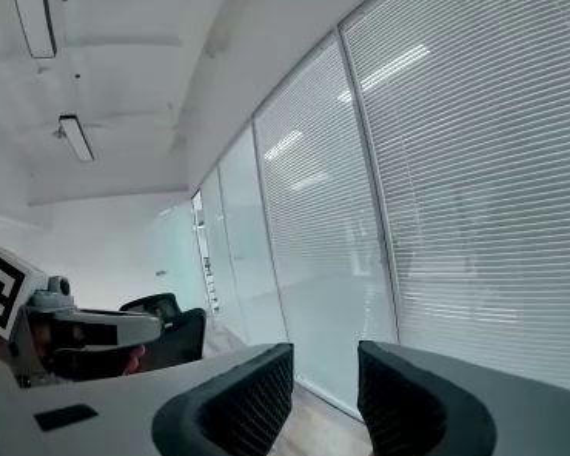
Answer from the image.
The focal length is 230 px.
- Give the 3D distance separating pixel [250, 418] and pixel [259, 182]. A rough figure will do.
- 2.0 m.
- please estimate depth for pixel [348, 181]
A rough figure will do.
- 1.2 m.
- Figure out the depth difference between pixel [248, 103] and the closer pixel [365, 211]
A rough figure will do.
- 0.8 m.
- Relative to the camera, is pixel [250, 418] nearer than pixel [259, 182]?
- Yes.
